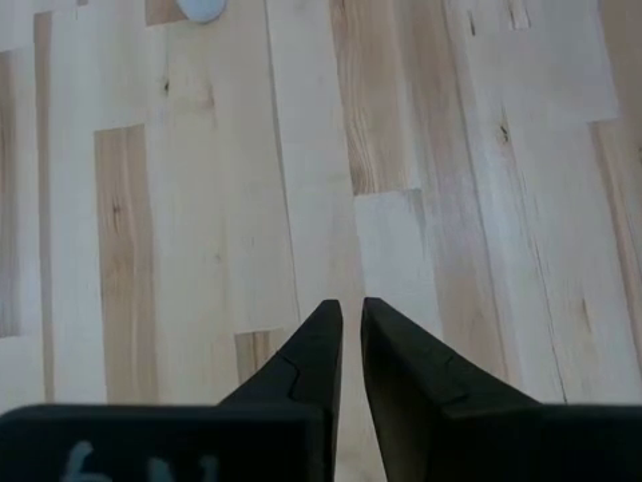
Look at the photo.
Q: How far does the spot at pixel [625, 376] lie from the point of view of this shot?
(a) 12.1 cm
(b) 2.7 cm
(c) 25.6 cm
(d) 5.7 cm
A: c
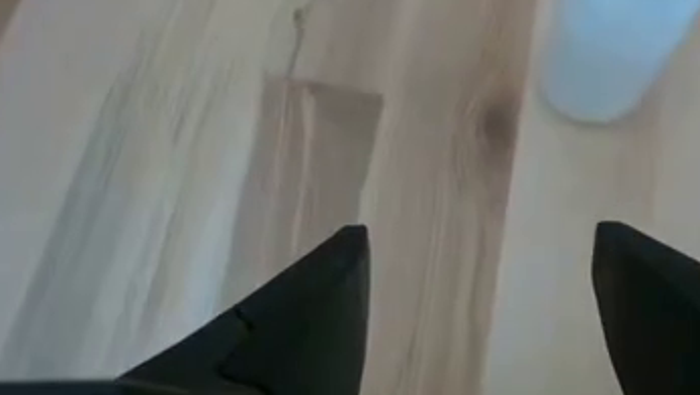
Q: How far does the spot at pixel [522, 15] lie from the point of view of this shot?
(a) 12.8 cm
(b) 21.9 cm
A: b
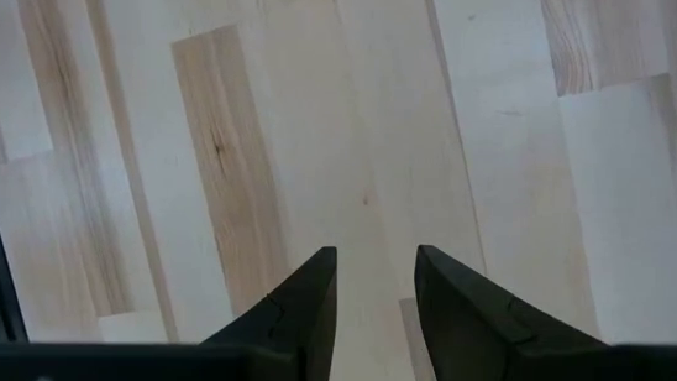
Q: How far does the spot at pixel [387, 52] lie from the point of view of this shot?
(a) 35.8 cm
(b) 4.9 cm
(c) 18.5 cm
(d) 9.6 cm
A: c
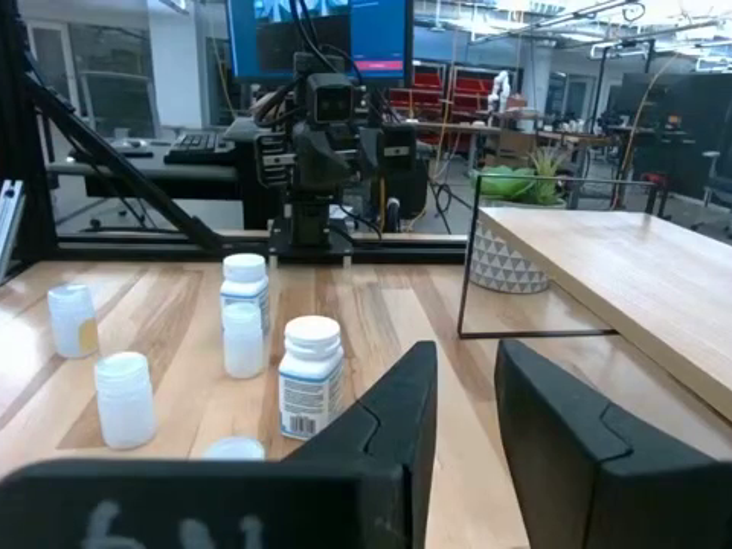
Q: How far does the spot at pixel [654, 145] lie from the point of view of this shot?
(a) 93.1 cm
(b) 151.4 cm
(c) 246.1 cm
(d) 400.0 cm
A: d
